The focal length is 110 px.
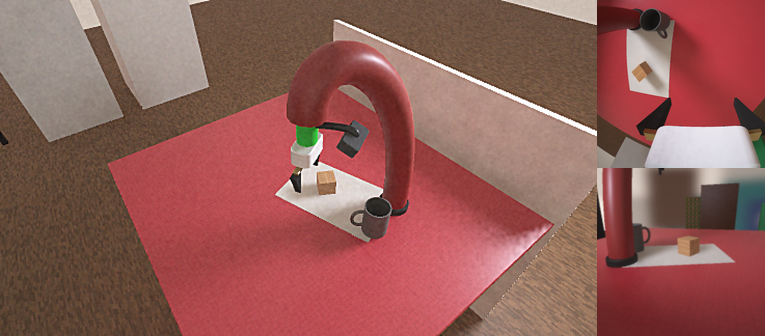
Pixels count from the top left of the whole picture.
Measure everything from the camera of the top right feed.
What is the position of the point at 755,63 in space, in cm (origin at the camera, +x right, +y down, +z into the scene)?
(29.4, -8.5, 37.9)

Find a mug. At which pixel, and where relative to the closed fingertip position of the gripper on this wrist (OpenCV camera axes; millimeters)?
(653, 21), offset (-143, -259, 234)

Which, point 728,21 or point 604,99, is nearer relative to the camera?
point 728,21

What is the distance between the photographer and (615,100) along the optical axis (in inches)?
24.04

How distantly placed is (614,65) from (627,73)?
8.7cm

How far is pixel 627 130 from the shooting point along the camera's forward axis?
0.725 metres

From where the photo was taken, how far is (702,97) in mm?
490

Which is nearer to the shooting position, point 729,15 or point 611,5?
point 729,15

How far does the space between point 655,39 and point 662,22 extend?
11.4 cm

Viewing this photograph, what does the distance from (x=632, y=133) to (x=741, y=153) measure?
84.3 centimetres

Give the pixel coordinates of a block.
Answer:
(642, 71)

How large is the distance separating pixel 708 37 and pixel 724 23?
0.078 metres

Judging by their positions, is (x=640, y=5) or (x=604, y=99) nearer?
(x=640, y=5)

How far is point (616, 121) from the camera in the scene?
2.329 feet

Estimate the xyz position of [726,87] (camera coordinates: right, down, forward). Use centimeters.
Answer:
(19.2, 1.6, 44.9)

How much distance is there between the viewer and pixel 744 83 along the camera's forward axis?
16.70 inches

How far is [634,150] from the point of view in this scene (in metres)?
1.965

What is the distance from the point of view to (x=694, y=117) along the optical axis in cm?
55.0

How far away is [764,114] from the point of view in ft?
4.308
